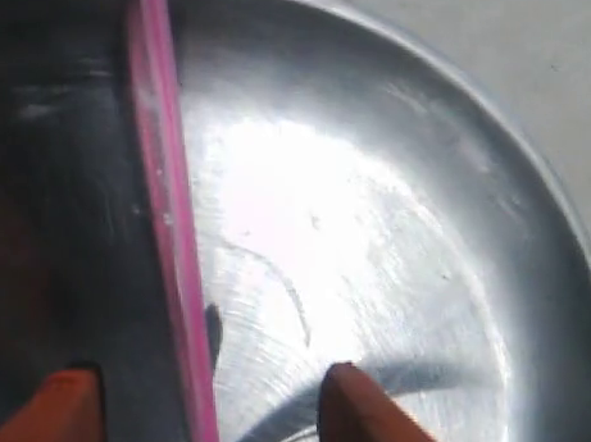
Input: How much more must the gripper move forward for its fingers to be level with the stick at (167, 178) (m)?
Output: 0.026 meters
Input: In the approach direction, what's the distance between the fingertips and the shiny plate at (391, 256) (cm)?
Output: 3.6 centimeters
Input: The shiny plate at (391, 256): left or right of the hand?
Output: Right
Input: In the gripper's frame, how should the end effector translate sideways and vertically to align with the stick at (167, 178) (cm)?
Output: Left: 1.1 centimeters, then up: 3.8 centimeters
